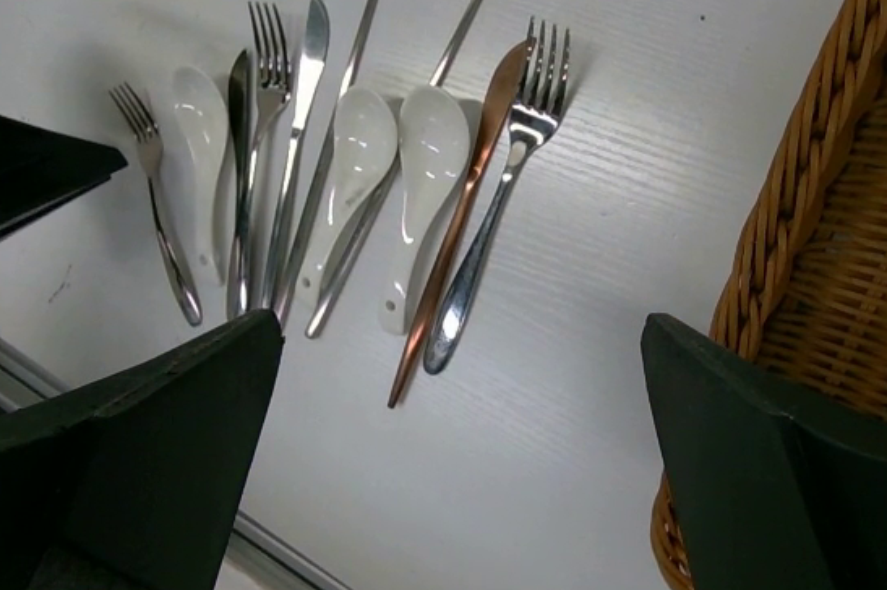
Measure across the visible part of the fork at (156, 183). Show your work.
Actual span ≈ 17.0 cm
Opposite edges: (125, 83), (200, 320)
Span in pixels = √((200 - 125)² + (320 - 83)²) = 249 px
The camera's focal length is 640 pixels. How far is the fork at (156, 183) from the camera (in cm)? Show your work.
Depth = focal length · actual span / span in pixels = 640 · 17.0 / 249 = 43.7 cm
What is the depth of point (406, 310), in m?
0.346
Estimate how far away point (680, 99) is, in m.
0.289
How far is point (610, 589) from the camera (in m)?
0.315
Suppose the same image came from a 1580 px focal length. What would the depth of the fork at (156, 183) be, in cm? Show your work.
Depth = focal length · actual span / span in pixels = 1580 · 17.0 / 249 = 107.9 cm
